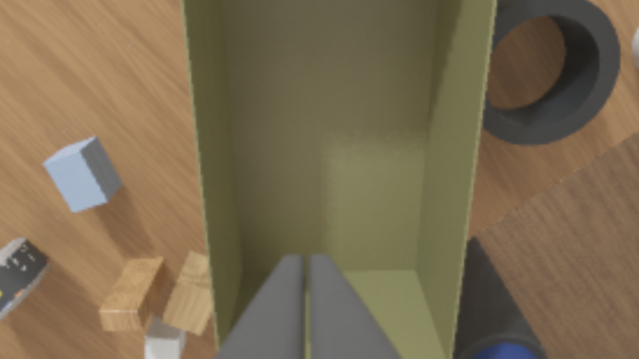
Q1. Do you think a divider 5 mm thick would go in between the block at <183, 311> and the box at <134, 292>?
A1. yes

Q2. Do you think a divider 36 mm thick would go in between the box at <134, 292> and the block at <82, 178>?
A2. yes

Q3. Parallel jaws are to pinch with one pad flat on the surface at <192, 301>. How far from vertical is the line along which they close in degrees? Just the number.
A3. 1

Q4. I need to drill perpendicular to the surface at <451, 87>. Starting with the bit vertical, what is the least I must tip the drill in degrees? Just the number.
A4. 90

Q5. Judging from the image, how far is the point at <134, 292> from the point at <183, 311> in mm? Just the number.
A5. 42

